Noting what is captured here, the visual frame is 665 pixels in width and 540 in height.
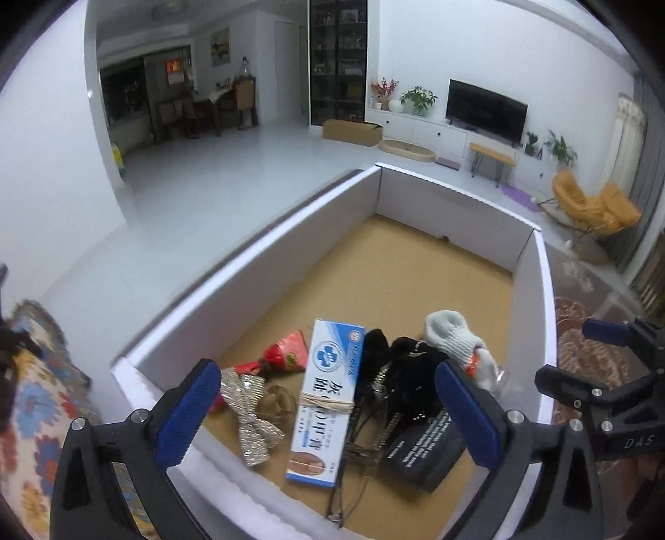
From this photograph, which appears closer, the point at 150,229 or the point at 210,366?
the point at 210,366

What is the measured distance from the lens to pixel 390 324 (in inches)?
11.54

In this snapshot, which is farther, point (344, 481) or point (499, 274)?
point (499, 274)

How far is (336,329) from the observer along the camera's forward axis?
0.463 feet

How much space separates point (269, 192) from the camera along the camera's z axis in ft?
5.698

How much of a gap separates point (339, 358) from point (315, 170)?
2121mm

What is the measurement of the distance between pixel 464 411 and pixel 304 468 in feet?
0.334

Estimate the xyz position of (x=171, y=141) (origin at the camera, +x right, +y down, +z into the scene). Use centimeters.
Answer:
(-271.2, -257.9, 334.7)

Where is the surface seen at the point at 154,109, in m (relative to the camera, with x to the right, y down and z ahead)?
(-2.916, -3.057, 2.809)

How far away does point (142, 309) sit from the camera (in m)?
1.020

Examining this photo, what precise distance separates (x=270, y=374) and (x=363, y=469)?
12.8 centimetres

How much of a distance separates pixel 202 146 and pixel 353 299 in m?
3.709

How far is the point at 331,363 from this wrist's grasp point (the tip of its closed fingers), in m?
0.008

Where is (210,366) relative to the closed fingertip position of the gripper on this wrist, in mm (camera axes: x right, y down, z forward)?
(-47, -3, -37)

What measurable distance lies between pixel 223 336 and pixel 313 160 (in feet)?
7.536

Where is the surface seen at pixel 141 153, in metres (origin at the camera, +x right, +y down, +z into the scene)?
(-3.187, -2.350, 3.115)

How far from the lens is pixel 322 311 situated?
0.306m

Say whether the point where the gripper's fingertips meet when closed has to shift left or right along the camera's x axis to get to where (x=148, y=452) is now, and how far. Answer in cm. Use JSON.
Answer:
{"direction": "left", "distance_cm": 4.7}

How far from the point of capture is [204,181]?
1.987m

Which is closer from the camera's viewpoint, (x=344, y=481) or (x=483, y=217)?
(x=344, y=481)

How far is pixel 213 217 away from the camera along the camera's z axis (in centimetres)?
153.9

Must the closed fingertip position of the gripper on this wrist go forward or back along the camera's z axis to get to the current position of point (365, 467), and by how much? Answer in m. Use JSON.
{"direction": "forward", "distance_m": 0.054}

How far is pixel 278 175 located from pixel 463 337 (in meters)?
2.096

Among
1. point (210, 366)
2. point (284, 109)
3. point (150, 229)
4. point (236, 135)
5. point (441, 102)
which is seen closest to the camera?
point (210, 366)

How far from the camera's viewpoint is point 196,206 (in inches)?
65.69

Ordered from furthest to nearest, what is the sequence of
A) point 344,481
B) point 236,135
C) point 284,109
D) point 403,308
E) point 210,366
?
point 284,109 > point 236,135 > point 403,308 > point 344,481 > point 210,366

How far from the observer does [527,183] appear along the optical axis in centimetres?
187.8
